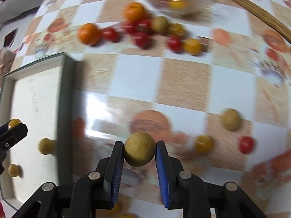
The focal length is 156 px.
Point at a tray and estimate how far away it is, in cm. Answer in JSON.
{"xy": [67, 86], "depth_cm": 21.2}
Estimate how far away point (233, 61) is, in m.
0.174
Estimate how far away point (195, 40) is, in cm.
17.5
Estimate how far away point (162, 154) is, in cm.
9.6
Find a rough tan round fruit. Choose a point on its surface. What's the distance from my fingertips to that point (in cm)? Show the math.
Where the fingertips would meet: at (139, 149), depth ≈ 12.9 cm
Rough tan round fruit: at (138, 153), depth ≈ 10.8 cm
Ahead = object depth − fingertip depth = 10.8 − 12.9 = -2.1 cm
Right of the fingertips ≈ -0.1 cm
Down from the fingertips ≈ -0.4 cm
Distance = √(ahead² + right² + down²) = √((-2.1)² + (-0.1)² + (-0.4)²) = 2.1 cm
